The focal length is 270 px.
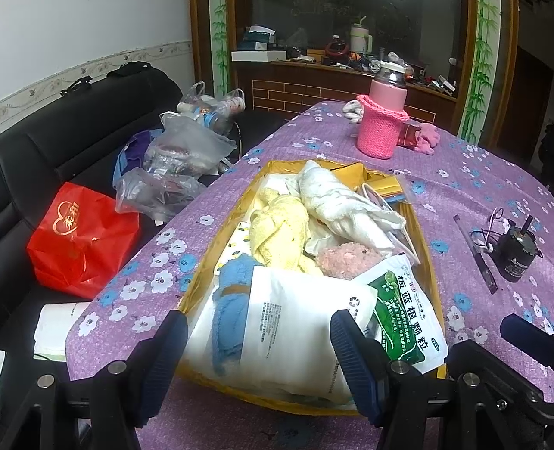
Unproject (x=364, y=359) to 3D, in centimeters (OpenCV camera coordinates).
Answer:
(3.1, 4.5, 7.9)

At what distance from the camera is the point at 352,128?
57.7 centimetres

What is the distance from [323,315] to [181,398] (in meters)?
0.116

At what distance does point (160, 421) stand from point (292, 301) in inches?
5.00

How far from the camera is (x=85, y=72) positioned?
856 millimetres

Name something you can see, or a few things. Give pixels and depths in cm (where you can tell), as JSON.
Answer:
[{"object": "soft cloths", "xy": [305, 217], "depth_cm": 22.4}, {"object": "yellow box", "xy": [426, 264], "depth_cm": 21.2}, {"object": "green sachet", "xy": [402, 318], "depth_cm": 14.3}, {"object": "bench", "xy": [488, 203]}]

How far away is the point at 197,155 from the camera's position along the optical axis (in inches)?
36.24

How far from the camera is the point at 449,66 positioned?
3.286 ft

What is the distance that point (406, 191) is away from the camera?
294 mm

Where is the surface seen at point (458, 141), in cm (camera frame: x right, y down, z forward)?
(53.3, -25.5, 62.3)

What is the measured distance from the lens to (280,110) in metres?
1.330

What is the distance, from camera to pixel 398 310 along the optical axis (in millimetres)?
144

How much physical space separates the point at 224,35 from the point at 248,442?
1710mm

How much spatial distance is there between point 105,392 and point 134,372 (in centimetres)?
1.3

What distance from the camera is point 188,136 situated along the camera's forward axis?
0.860 metres

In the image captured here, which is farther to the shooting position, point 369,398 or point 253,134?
point 253,134

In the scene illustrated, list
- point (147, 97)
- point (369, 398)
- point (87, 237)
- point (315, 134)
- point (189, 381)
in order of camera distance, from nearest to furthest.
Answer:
point (369, 398), point (189, 381), point (315, 134), point (87, 237), point (147, 97)

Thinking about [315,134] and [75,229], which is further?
[75,229]
